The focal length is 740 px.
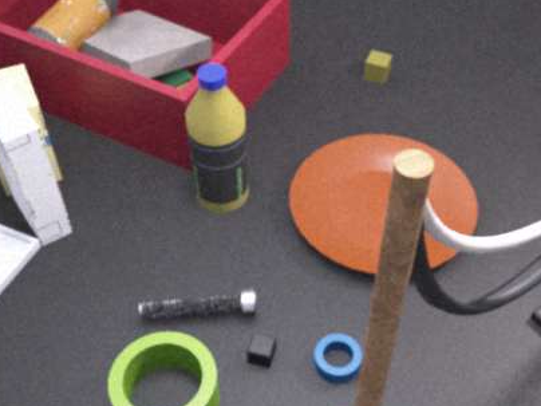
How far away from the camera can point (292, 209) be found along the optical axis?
34.80 inches

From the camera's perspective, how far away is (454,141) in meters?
0.993

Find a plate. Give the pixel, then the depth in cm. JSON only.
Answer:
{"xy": [356, 198], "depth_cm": 91.9}

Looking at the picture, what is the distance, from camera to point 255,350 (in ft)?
2.480

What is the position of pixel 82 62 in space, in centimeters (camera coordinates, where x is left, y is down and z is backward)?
(22.8, -17.1, -91.7)

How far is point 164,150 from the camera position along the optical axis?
3.140 ft

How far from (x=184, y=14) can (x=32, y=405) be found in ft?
2.060

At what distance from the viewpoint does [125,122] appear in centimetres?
95.8

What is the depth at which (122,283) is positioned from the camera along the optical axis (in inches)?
33.22

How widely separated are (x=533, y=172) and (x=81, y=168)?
585mm

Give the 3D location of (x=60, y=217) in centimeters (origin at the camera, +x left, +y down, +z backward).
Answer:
(24.1, 1.7, -86.8)

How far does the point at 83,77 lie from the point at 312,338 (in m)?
0.433

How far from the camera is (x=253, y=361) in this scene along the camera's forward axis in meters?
0.766

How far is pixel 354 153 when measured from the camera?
3.145 feet

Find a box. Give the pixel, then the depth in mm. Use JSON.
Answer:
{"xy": [24, 161], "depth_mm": 787}
